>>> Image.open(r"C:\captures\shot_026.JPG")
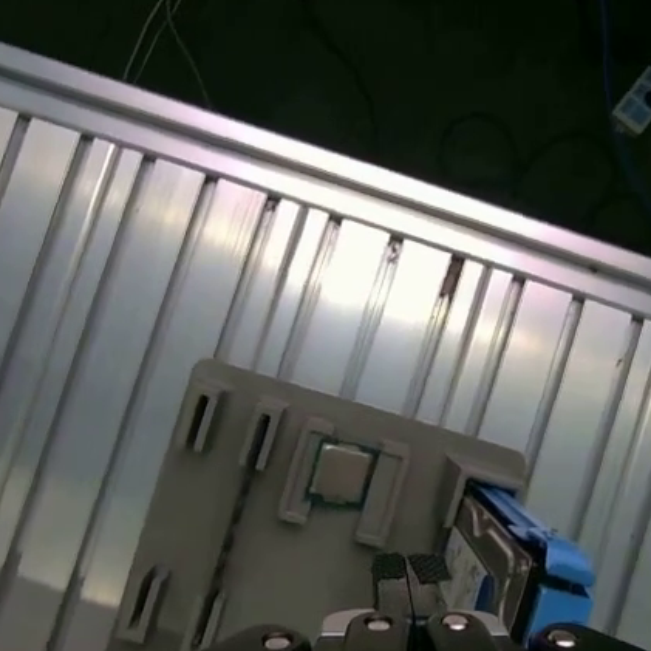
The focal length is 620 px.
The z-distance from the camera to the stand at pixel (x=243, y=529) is 0.361 m.
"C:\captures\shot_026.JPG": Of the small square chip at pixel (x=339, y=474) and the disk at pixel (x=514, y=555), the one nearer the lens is the disk.
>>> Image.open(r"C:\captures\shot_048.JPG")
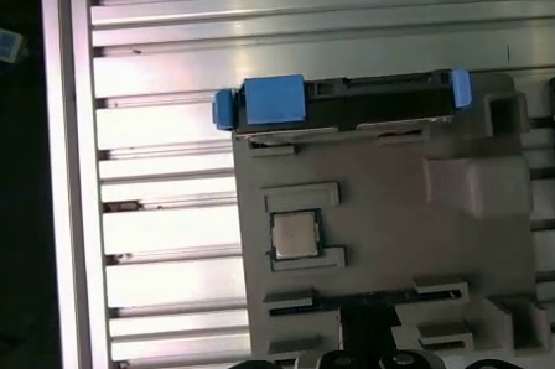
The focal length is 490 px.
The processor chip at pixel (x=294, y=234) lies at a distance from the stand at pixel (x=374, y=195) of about 0.067 m.
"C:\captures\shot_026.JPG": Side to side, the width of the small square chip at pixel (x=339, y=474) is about 0.030 m.
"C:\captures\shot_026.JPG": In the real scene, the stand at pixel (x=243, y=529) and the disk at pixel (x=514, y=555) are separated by 0.183 m, point to point.
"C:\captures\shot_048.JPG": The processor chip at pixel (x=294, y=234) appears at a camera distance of 0.358 m.
